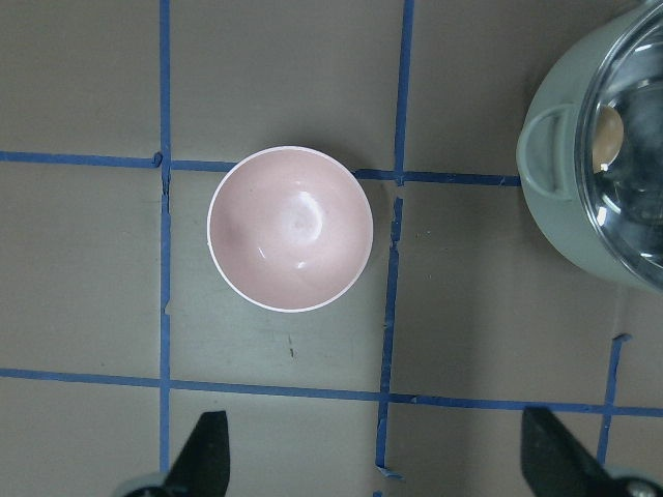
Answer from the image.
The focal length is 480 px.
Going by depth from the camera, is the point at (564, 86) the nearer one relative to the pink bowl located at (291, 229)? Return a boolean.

true

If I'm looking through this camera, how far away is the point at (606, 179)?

43.1 centimeters

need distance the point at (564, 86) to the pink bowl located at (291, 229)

27.2 centimeters

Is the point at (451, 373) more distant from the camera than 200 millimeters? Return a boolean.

true

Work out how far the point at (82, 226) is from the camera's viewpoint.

50.1 centimeters

